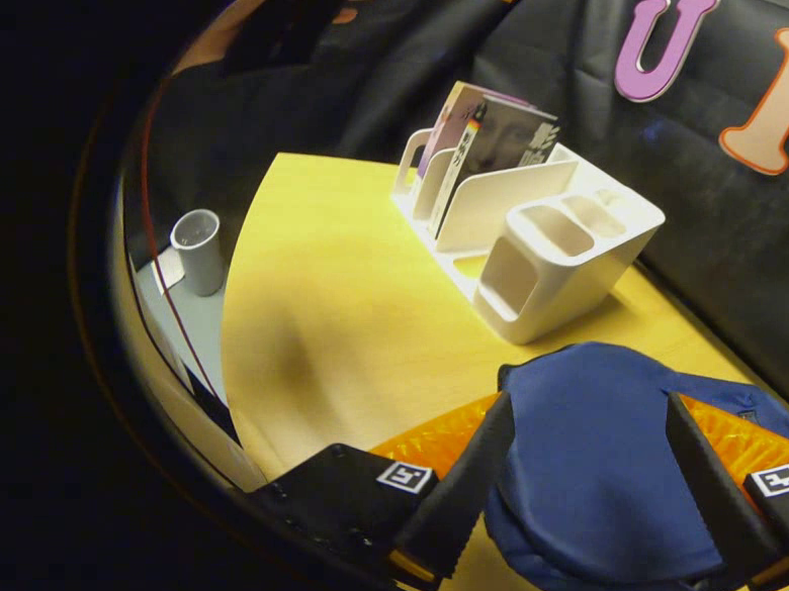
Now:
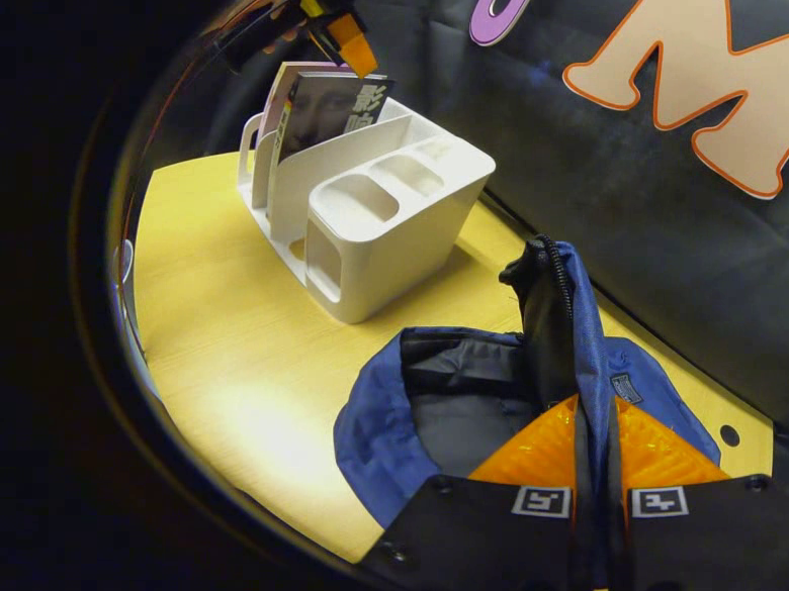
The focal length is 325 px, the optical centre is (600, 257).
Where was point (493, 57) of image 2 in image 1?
[644, 113]
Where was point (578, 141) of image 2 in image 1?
[731, 201]
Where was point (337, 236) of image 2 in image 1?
[539, 258]
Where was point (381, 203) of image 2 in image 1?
[572, 236]
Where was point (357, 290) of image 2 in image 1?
[538, 312]
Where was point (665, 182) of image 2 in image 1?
out of view
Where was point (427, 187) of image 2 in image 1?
[603, 230]
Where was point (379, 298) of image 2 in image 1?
[546, 325]
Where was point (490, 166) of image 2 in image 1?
[660, 218]
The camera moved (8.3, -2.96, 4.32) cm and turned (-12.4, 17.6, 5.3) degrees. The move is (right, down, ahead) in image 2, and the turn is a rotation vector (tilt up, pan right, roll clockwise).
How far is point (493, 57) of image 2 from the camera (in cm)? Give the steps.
In image 1: (644, 113)
Lens distortion: too large to triangulate
Depth by eye ≈ 43.6 cm
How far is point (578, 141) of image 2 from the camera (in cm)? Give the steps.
In image 1: (731, 201)
Lens distortion: too large to triangulate
Depth by eye ≈ 49.2 cm
